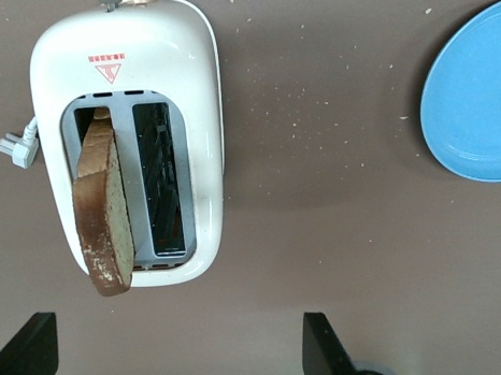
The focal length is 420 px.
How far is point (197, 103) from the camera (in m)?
0.288
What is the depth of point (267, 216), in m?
0.509
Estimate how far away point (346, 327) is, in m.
0.581
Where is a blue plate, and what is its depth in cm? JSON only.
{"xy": [485, 97], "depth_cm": 44.0}
